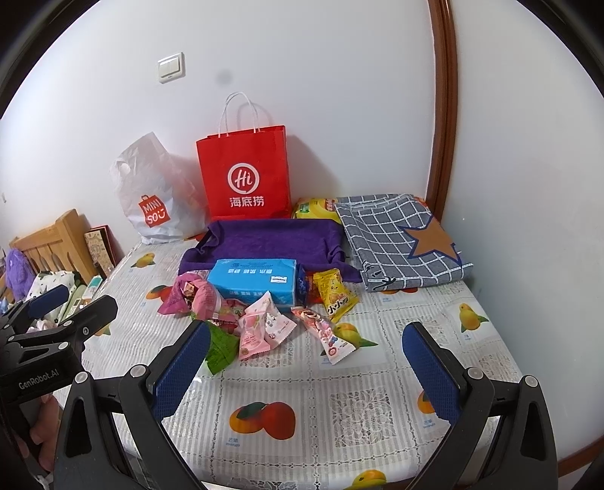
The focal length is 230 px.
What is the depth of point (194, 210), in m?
0.598
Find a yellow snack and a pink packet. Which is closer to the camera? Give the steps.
Yellow snack: pixel (338, 298), depth: about 36.5 cm
Pink packet: pixel (336, 348), depth: about 31.0 cm
Depths: 31.0 < 36.5
Closer to the camera: pink packet
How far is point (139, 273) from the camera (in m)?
0.484
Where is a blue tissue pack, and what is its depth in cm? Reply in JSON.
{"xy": [244, 279], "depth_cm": 37.4}
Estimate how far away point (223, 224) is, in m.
0.621
